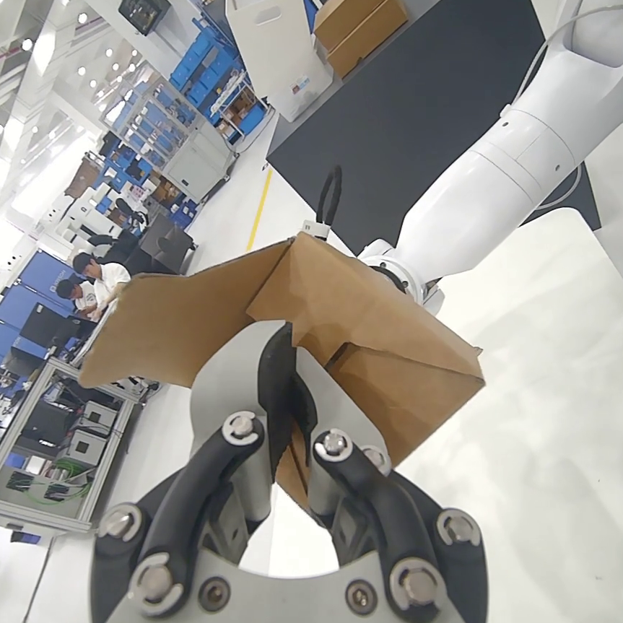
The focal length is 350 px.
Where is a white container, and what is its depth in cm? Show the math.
Pixel: (265, 9)
Endpoints: (233, 36), (307, 19)
Size in pixels = √((307 − 233)² + (36 − 19)²) = 76 px
Actual size ≈ 19.8 cm
Distance from the camera = focal length × actual size ÷ size in pixels = 350 × 19.8 ÷ 76 = 91.2 cm
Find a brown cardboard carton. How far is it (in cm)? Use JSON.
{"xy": [390, 15], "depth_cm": 80.1}
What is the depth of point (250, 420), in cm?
9.1
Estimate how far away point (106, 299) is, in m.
3.334
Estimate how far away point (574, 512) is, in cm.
34.6
